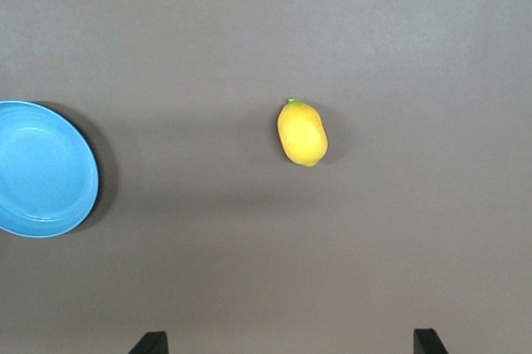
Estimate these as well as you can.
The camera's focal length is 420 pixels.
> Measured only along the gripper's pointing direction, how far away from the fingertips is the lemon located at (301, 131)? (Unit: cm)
37.9
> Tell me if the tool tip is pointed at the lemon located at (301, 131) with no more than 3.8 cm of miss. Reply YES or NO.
NO
